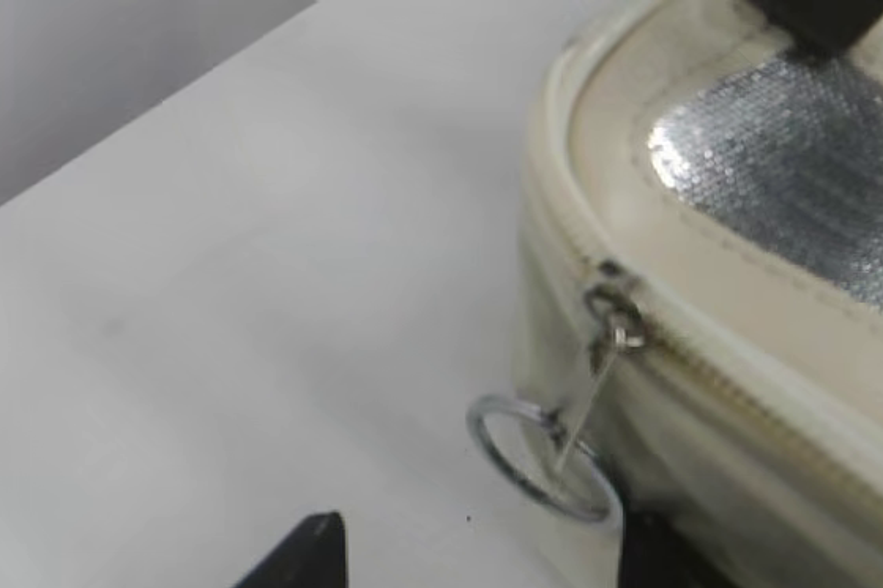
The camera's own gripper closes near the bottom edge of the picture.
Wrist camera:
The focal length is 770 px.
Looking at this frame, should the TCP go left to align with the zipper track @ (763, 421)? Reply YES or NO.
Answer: NO
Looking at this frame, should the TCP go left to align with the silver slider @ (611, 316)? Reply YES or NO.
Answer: NO
